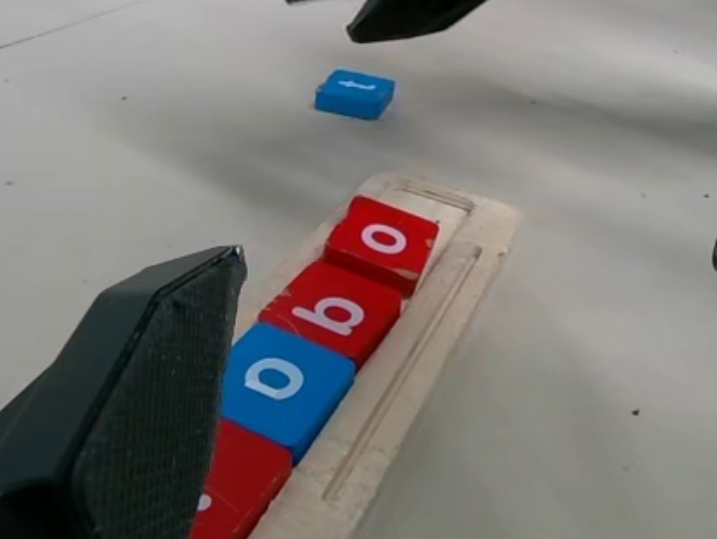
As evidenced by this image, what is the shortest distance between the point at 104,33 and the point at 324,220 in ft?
0.690

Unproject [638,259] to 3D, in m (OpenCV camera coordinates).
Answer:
(0.104, -0.004, 0.243)

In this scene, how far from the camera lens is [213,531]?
0.143 meters

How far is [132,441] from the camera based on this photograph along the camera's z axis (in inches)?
2.80

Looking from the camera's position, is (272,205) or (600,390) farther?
(272,205)

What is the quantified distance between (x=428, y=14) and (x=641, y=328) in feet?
0.394

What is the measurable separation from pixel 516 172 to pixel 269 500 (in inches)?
7.36

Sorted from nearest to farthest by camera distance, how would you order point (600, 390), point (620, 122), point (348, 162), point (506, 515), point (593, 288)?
point (506, 515)
point (600, 390)
point (593, 288)
point (348, 162)
point (620, 122)

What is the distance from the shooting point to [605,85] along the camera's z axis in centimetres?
37.3

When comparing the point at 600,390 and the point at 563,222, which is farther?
the point at 563,222

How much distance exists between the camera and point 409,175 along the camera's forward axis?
269mm

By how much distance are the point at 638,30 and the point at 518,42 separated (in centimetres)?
11.2

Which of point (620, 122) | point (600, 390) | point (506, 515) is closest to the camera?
point (506, 515)

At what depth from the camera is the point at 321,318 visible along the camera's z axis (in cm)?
19.1

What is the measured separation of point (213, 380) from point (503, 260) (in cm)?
15.6

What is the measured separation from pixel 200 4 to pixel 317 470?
35.3 cm

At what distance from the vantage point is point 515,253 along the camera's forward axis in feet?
0.797

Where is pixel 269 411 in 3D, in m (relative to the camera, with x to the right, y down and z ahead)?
(-0.020, 0.033, 0.165)

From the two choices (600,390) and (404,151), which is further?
(404,151)

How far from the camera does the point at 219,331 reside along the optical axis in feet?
0.317

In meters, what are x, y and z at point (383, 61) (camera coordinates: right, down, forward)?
(0.015, -0.116, 0.375)

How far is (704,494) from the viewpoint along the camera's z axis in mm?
165

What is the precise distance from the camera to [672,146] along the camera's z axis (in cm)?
31.8
